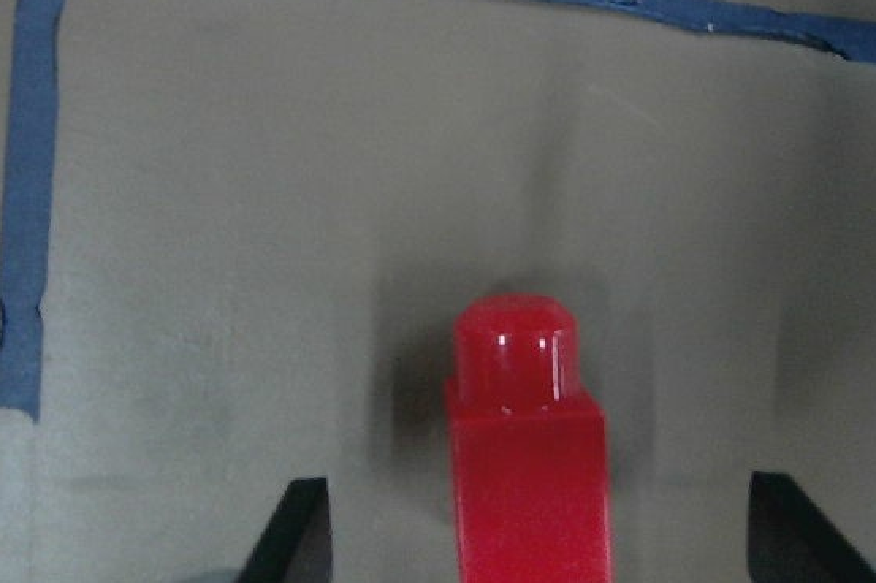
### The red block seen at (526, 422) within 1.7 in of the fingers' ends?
yes

